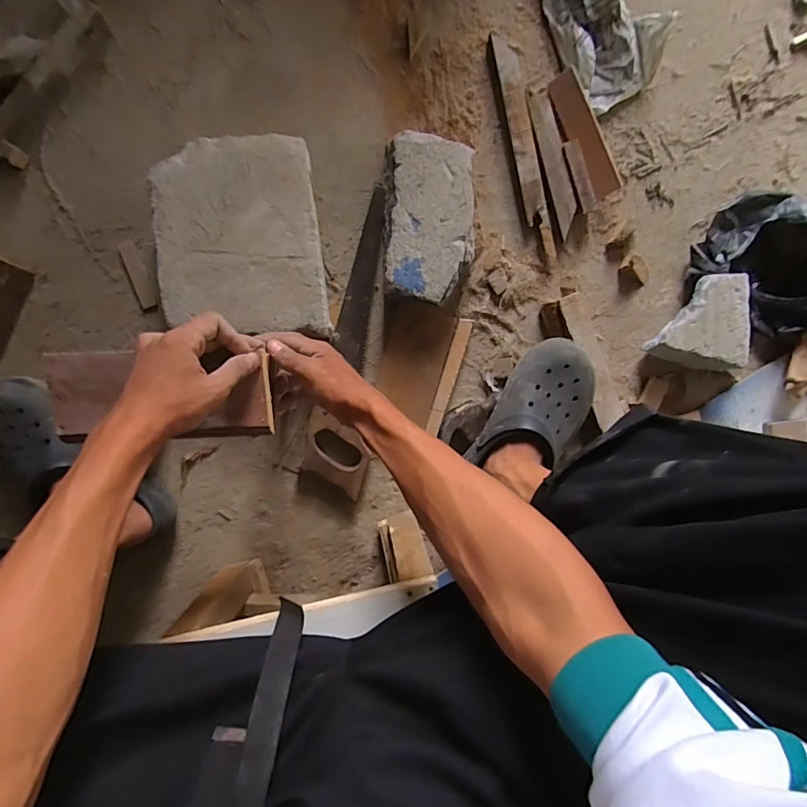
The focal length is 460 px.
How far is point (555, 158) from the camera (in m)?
0.644
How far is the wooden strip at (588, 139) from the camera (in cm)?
65.6
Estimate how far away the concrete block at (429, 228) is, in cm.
61.8
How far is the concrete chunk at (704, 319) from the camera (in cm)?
67.0
